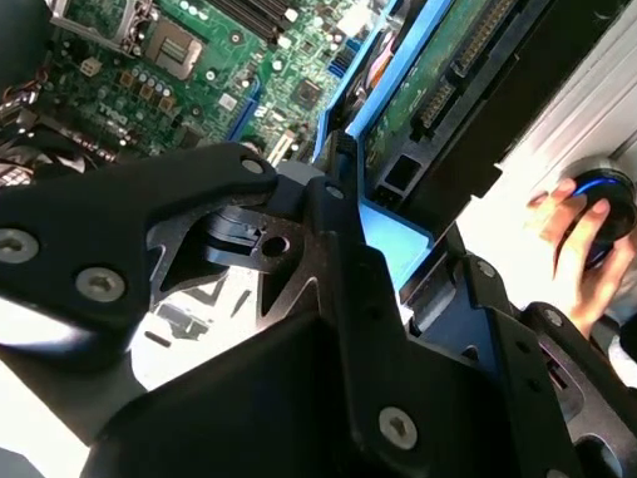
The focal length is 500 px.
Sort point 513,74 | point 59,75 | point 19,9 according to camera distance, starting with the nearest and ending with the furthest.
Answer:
point 513,74 < point 19,9 < point 59,75

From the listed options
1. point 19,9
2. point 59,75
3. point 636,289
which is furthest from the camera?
point 636,289

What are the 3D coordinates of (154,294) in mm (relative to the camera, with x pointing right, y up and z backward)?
(-31, -10, -97)

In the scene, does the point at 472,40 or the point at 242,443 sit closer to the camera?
the point at 242,443

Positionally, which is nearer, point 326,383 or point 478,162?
point 326,383

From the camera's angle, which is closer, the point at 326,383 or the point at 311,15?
the point at 326,383

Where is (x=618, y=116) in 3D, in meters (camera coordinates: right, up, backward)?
(0.261, 0.106, -0.409)

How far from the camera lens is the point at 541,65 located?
0.352 ft

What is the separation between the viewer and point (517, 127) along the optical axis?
0.116 m

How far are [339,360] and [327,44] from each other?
360 millimetres

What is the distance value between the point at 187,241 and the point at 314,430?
0.179 ft

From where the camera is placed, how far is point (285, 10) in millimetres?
374

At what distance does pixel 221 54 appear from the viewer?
40.5 cm

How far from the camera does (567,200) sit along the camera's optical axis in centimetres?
41.6

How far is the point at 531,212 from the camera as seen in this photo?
453mm

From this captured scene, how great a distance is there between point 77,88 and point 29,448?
1.424 ft

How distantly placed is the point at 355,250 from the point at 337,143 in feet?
0.197

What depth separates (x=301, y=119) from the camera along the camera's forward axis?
427mm

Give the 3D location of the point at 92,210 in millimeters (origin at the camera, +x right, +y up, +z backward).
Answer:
(-36, 5, -80)

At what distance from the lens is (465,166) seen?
125 mm

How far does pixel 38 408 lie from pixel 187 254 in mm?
47

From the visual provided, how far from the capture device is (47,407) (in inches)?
2.51

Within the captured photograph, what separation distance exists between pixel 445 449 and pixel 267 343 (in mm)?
31
